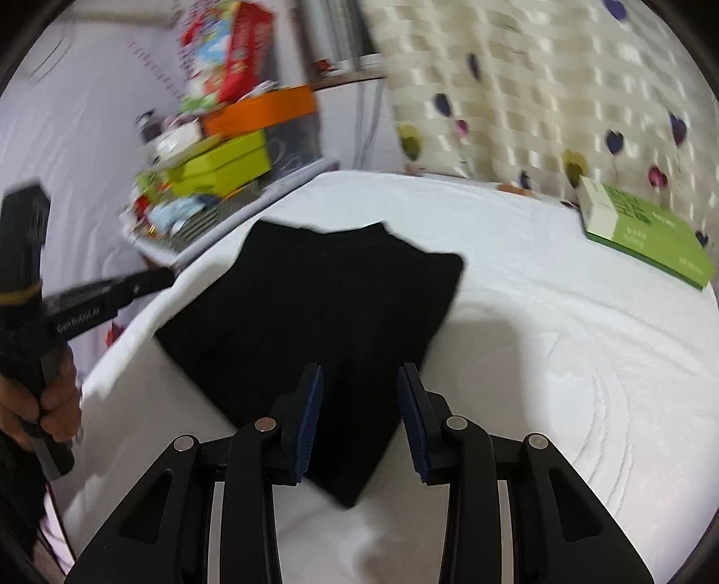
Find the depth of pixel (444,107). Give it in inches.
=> 13.8
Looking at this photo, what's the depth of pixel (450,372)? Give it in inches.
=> 6.8
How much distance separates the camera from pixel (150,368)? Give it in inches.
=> 8.3
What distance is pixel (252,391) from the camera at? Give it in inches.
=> 6.7
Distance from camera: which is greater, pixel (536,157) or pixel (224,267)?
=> pixel (536,157)
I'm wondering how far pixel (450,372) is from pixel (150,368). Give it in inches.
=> 10.6
